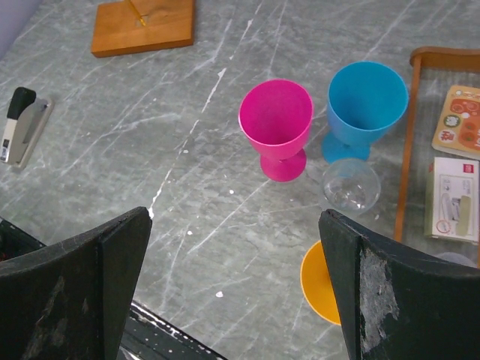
Input: Suppose someone pokes the orange cup at x=319, y=281 so it slides right in the picture; does it go away from the centre or toward the centre of the frame? Answer in JSON.
Output: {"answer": "away from the centre"}
Input: If I tell someone standing where the camera is to look right of the blue cup at x=367, y=101 to find the pink cup at x=276, y=120, is that correct advice? Answer in JSON.
Output: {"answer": "no"}
Input: Panning which way, right or left, would carry the orange cup at x=319, y=281 out of view before it ever reaches the centre? Answer in JSON.
Output: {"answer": "left"}
Input: For an arm entering from the left edge of the camera's view, which of the pink cup at x=276, y=120 or the blue cup at x=367, y=101 is first in line? Answer in JSON.
Output: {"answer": "the pink cup"}
